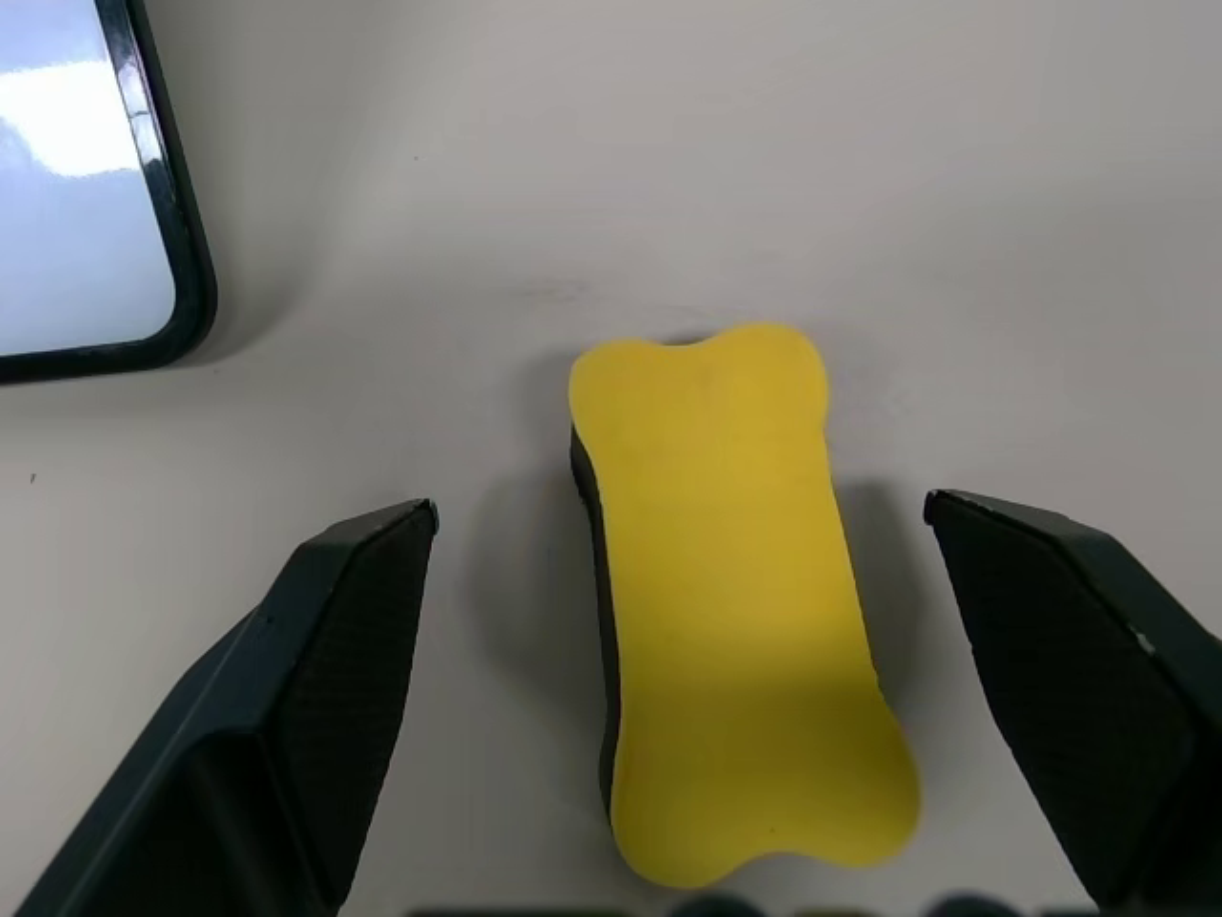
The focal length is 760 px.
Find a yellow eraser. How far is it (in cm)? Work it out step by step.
Location: (753, 746)
Edge pixels: (703, 343), (769, 851)
Size in pixels = sqrt((769 - 703)**2 + (851 - 343)**2) = 512 px
Real size ~ 6.8 cm
Distance from the camera = focal length * real size / size in pixels = 760 * 6.8 / 512 = 10.1 cm
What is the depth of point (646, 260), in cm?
12.8
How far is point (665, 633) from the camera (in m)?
0.10
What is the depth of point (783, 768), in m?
0.10
